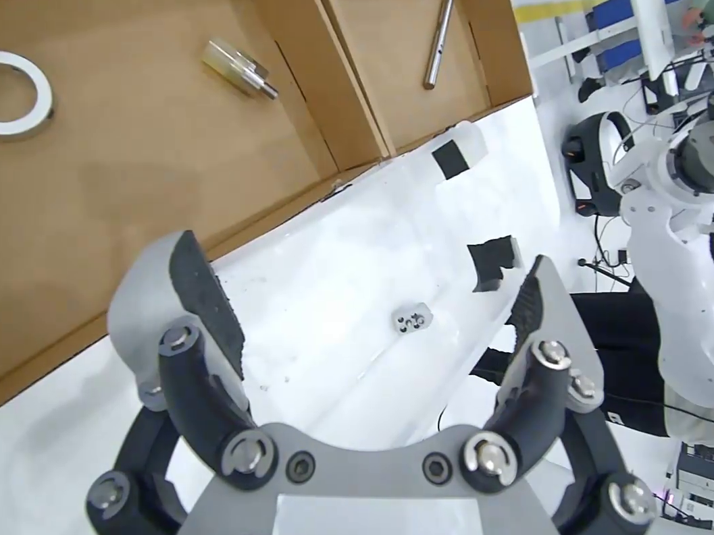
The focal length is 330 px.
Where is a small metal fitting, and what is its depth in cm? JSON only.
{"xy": [240, 68], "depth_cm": 24.6}
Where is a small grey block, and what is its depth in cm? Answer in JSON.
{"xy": [413, 318], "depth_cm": 35.1}
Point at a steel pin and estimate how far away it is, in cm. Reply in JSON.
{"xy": [438, 40], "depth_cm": 40.6}
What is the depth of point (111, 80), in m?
0.210
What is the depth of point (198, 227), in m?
0.242
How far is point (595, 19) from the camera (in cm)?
223.7
